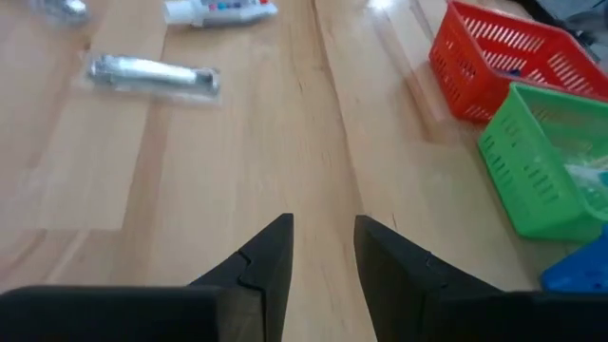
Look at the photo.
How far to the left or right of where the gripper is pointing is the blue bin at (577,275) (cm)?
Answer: About 15.2 cm to the right, I think.
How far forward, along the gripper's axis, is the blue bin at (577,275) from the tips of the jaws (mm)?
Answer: 53 mm more.
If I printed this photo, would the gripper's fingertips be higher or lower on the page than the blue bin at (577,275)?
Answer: In the photo, the gripper's fingertips appear higher than the blue bin at (577,275).
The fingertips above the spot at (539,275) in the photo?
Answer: Yes.
